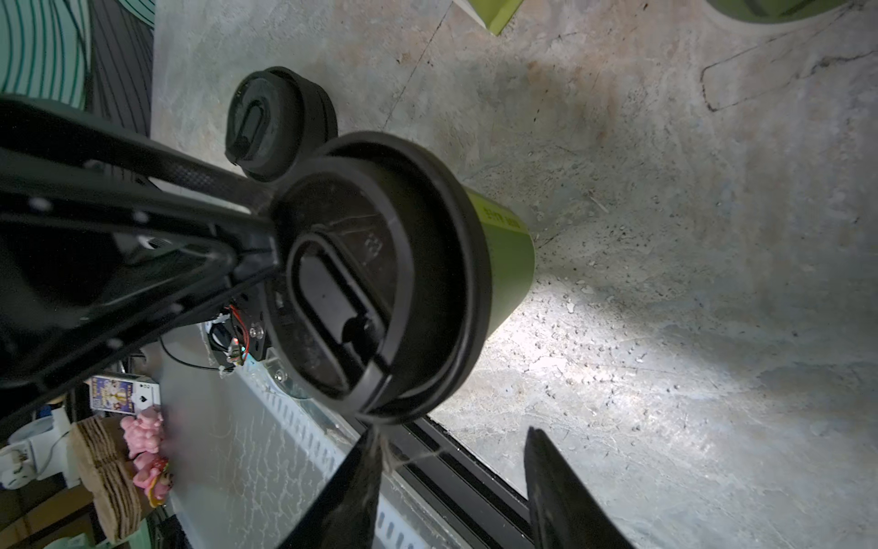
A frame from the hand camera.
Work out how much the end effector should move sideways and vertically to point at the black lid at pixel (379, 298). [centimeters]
The alignment correction needed for the black lid at pixel (379, 298) in the tool frame is 1.9 cm to the left and 4.4 cm up.
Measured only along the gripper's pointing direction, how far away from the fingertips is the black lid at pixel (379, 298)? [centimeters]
In the gripper's forward direction, the gap from the tips to the black lid at pixel (379, 298) measures 1.0 cm.
